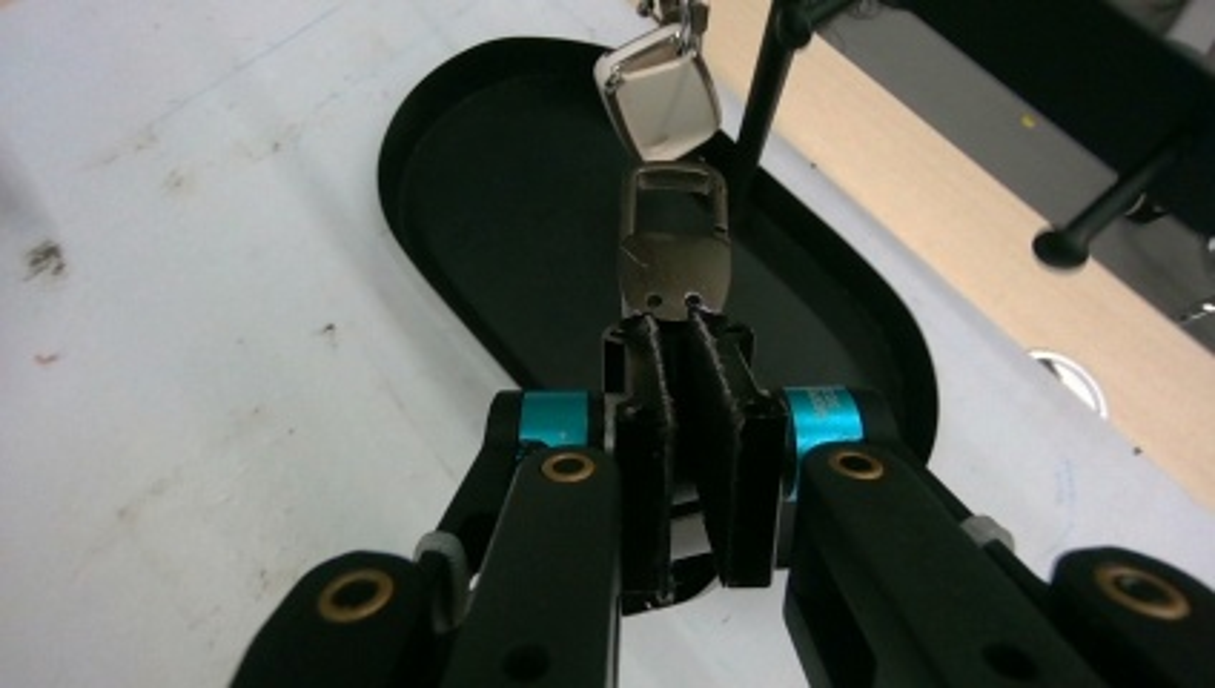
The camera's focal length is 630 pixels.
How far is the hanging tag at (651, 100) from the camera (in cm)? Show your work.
True size: about 3.9 cm
Edge pixels: (615, 119), (710, 71)
Size in pixels = sqrt((710 - 615)^2 + (119 - 71)^2) = 106 px
Distance from the camera = focal length * true size / size in pixels = 630 * 3.9 / 106 = 23.2 cm
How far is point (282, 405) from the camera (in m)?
0.29
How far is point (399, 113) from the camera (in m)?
0.31
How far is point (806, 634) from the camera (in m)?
0.07
